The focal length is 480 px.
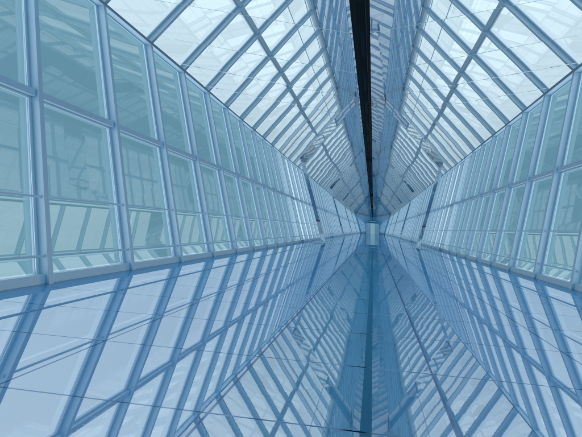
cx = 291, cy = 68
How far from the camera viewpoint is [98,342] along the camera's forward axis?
3.03 metres

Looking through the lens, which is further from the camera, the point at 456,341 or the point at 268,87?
the point at 268,87

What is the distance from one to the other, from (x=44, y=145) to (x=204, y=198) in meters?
5.95

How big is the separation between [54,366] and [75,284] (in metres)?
3.35

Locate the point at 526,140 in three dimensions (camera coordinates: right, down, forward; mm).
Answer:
(13944, 4294, 28550)

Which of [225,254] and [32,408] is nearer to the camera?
[32,408]

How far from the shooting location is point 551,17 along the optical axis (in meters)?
7.64

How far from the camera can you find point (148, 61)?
10626mm

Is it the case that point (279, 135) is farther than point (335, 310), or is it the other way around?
point (279, 135)

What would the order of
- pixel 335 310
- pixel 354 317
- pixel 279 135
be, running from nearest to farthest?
1. pixel 354 317
2. pixel 335 310
3. pixel 279 135

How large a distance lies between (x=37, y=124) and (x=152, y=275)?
2615 millimetres

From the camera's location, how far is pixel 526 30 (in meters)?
8.05

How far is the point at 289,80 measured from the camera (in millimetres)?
10864

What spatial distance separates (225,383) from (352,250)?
16.7 metres

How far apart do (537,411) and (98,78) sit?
43.8m

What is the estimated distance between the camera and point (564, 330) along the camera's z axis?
14.1ft

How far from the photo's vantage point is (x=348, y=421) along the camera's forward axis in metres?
1.99

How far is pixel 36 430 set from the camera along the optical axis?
1.76 metres

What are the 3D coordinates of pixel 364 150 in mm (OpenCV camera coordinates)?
(2726, 3062, 17960)

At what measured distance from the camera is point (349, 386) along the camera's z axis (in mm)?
2451

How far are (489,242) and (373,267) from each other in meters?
17.9

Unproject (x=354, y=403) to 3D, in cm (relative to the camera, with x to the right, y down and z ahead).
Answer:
(29, 154, 221)

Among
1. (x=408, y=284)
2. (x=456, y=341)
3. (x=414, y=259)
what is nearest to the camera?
(x=456, y=341)
